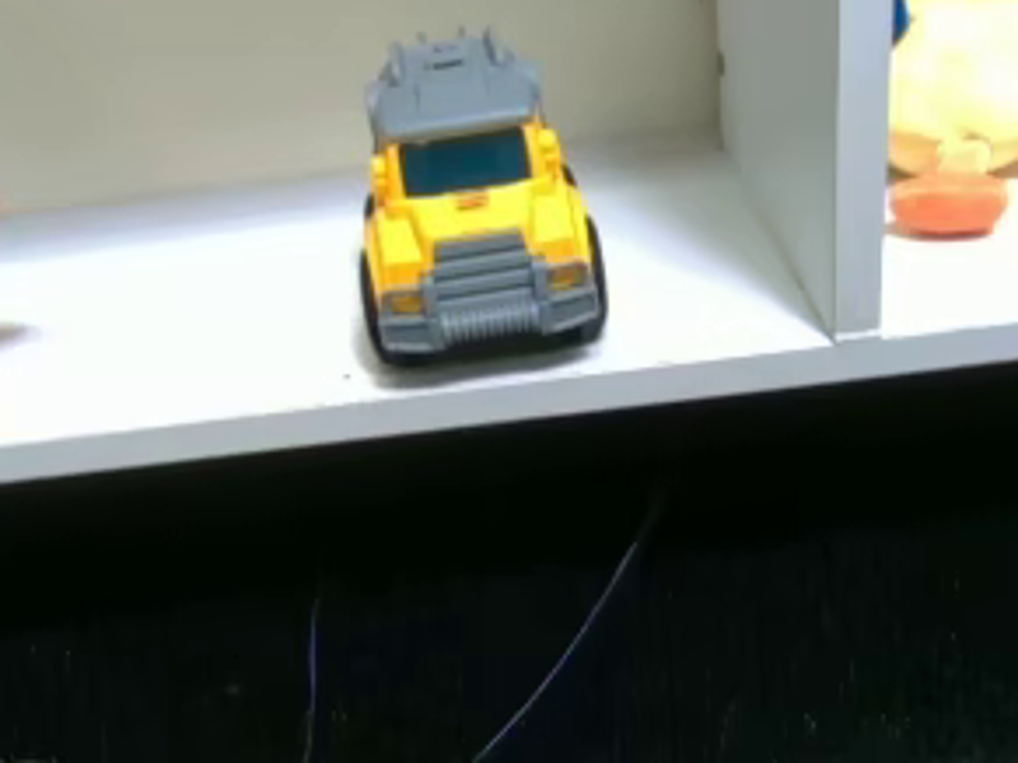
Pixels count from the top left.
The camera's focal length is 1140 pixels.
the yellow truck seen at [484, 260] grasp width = 2.1 in.
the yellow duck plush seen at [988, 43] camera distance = 12.8 in.
